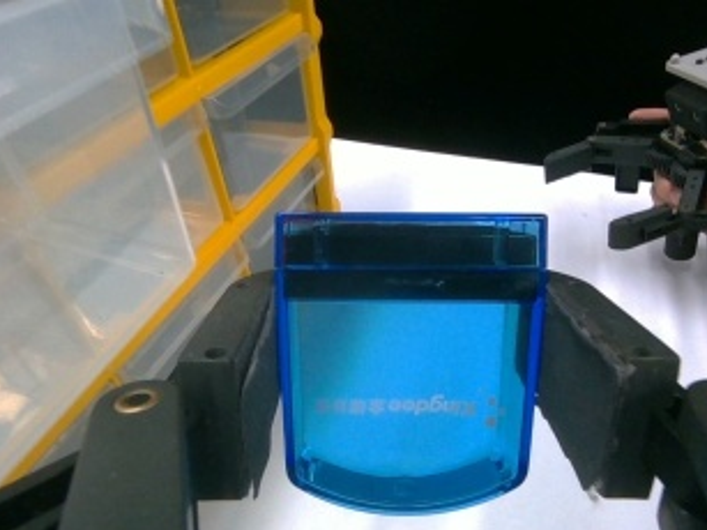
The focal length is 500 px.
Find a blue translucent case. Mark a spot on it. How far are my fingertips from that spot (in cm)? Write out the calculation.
Where the fingertips would meet: pixel (399, 309), depth: about 11.4 cm
Blue translucent case: pixel (408, 296), depth: about 8.6 cm
Forward = object depth - fingertip depth = 8.6 - 11.4 = -2.8 cm
Right of the fingertips: about -0.1 cm
Down from the fingertips: about -0.4 cm
Total distance = sqrt(forward^2 + right^2 + down^2) = sqrt((-2.8)^2 + (-0.1)^2 + (-0.4)^2) = 2.8 cm
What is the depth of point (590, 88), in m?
0.624
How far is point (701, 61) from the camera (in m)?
0.345
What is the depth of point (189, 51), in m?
0.265
